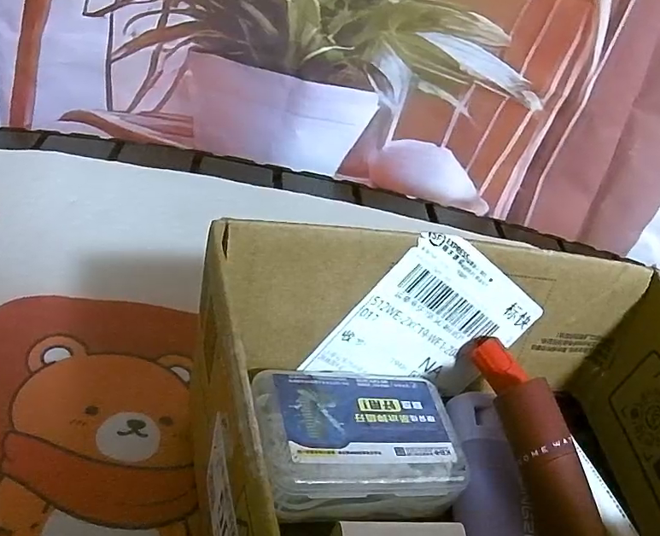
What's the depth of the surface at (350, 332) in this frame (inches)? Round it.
10 in.

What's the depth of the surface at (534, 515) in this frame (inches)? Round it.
8 in.

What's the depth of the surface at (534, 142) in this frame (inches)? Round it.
19 in.

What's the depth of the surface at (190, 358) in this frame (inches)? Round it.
11 in.

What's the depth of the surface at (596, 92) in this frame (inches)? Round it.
17 in.

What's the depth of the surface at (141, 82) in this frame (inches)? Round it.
18 in.

